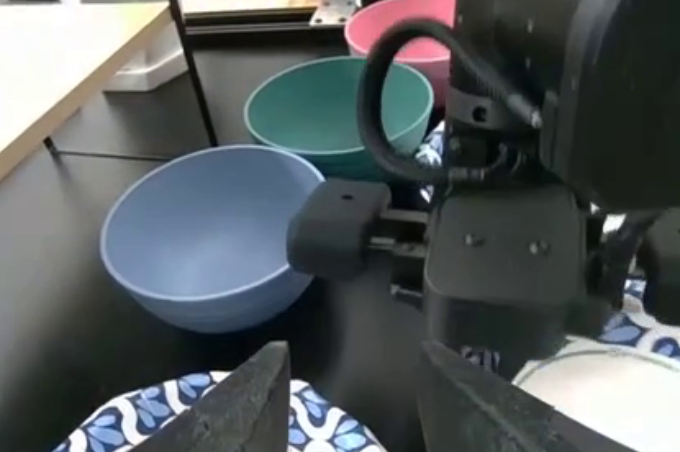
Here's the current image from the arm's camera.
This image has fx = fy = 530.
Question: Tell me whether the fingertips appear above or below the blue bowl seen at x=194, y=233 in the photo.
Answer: below

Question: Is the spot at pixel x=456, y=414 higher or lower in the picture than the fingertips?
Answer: lower

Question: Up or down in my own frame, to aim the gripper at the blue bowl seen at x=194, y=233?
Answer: down

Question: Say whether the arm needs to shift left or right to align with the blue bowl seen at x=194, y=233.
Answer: left

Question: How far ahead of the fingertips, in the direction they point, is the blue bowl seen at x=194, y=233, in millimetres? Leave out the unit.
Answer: 284

